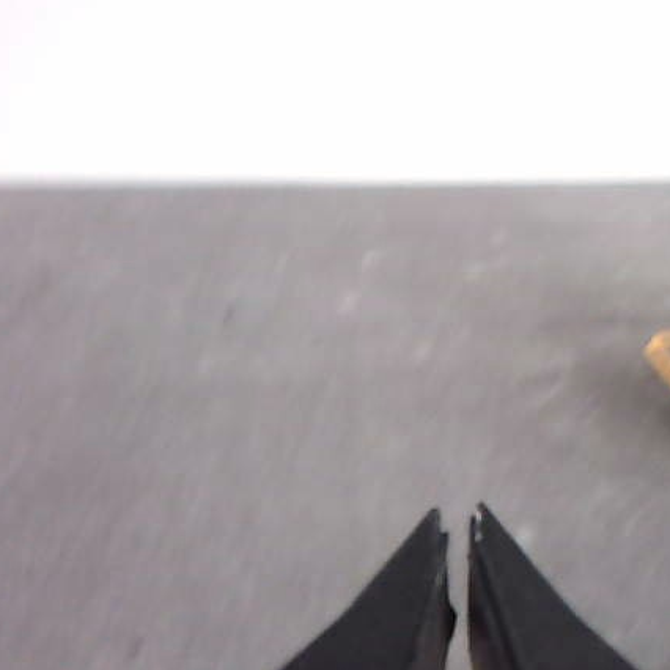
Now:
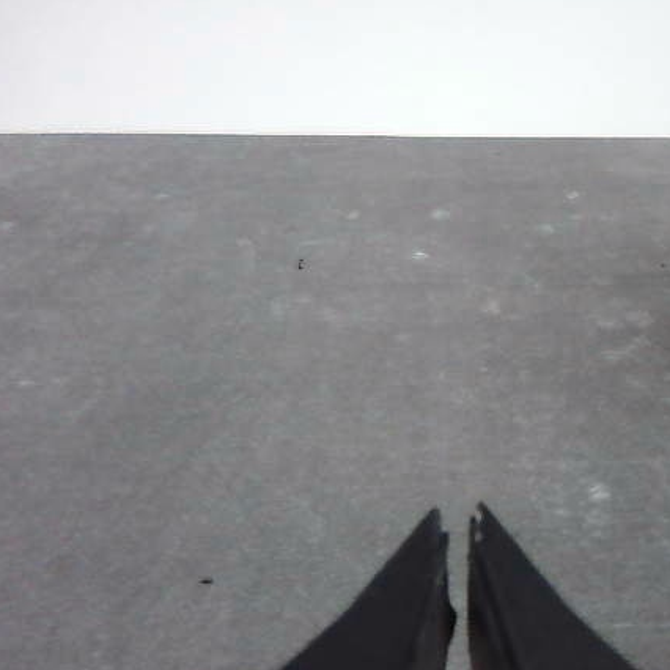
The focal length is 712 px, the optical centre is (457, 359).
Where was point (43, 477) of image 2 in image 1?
out of view
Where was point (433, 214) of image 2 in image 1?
[361, 261]
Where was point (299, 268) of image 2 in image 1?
[228, 318]
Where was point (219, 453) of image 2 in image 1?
[148, 513]
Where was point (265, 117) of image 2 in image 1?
[192, 164]
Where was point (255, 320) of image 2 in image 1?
[184, 372]
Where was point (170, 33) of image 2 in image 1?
[93, 83]
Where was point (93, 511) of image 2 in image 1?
[18, 579]
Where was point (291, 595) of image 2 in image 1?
[225, 655]
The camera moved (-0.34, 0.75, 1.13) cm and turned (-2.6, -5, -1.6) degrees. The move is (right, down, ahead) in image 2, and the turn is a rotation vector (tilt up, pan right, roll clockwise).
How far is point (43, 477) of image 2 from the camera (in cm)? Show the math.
Match in image 1: out of view, so can't triangulate
Depth: about 29.1 cm
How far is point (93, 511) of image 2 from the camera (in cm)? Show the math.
Match in image 1: (18, 579)
Lens distortion: small
With the camera's turn undone = (18, 579) rotated by (2.6, 5, 1.6) degrees = (99, 524)
Parallax in y = 524 - 511 = 13 px
Pixels from centre = 524 - 359 = 165 px
Depth = (focal length * move down - pixels from centre * move ahead) / parallax = (712 * 0.75 - 165 * 1.13) / 13 = (534 - 186.45) / 13 = 347.55 / 13 = 26.7 cm
